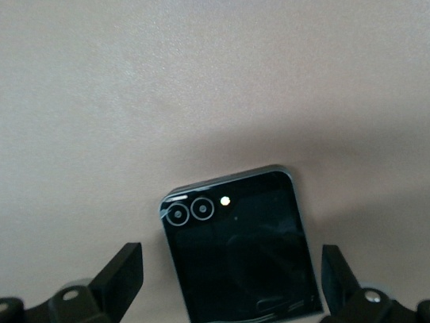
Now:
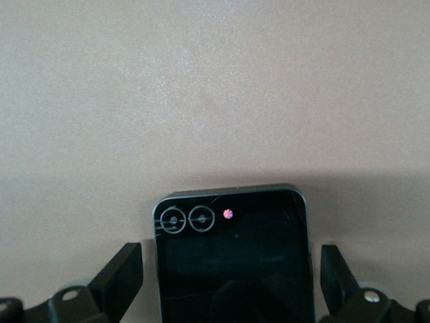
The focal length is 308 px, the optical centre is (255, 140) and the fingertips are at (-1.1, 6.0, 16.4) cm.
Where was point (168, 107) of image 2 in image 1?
[127, 118]
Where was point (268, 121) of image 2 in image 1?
[221, 106]
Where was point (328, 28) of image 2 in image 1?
[253, 8]
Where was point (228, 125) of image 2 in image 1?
[185, 121]
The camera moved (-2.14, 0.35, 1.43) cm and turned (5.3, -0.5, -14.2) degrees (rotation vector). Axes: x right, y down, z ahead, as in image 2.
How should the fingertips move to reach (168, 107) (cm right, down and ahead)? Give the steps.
Same point in image 1: (127, 118)
Lens distortion: small
With the camera's turn undone = (127, 118) rotated by (-5.3, 0.5, 14.2) degrees = (137, 116)
Shift in x = 137 − 168 = -31 px
Pixels from centre = 137 − 255 = -118 px
Depth = (focal length × move right − pixels from centre × move ahead) / shift = (308 × (-2.14) − (-118) × 1.43) / (-31) = (-659.12 − (-168.74)) / (-31) = -490.38 / (-31) = 15.8 cm
Right of the camera = (x − centre x) × depth / focal length = (168 − 255) × 15.8 / 308 = -4.5 cm
Down from the camera = (y − centre y) × depth / focal length = (107 − 140) × 15.8 / 308 = -1.7 cm
From the fingertips = (right, down, depth) − fingertips = (-4.5, -1.7, 15.8) − (-1.1, 6.0, 16.4) = (-3.4, -7.7, -0.6) cm
Would the fingertips close on that exact spot? no
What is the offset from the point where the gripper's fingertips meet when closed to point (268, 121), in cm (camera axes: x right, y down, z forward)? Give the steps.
Same point in image 1: (221, 106)
Lens distortion: small
With the camera's turn undone = (221, 106) rotated by (-5.3, 0.5, 14.2) degrees = (230, 127)
Shift in x = 230 − 268 = -38 px
Pixels from centre = 230 − 255 = -25 px
Depth = (focal length × move right − pixels from centre × move ahead) / shift = (308 × (-2.14) − (-25) × 1.43) / (-38) = (-659.12 − (-35.75)) / (-38) = -623.37 / (-38) = 16.4 cm
Right of the camera = (x − centre x) × depth / focal length = (268 − 255) × 16.4 / 308 = 0.7 cm
Down from the camera = (y − centre y) × depth / focal length = (121 − 140) × 16.4 / 308 = -1.0 cm
From the fingertips = (right, down, depth) − fingertips = (0.7, -1.0, 16.4) − (-1.1, 6.0, 16.4) = (1.8, -7.0, 0.0) cm
Would the fingertips close on that exact spot? no
